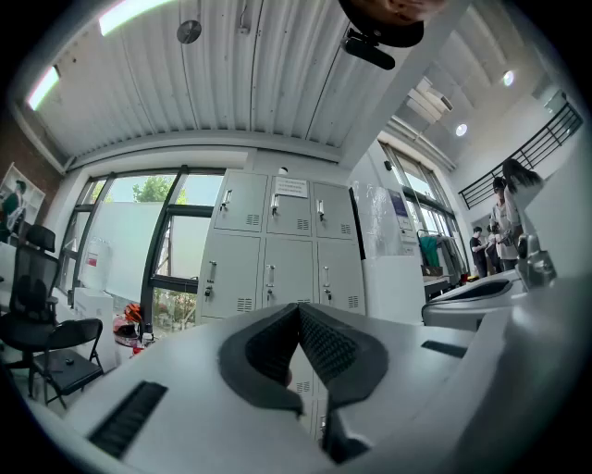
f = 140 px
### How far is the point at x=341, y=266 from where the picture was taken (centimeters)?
76.4 centimeters

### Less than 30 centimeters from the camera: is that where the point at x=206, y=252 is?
no

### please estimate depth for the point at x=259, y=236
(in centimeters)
71.9 centimeters

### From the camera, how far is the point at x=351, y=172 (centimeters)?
175.8 centimeters

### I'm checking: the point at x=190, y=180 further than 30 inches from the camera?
yes

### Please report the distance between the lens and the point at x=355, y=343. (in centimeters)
4.9 centimeters

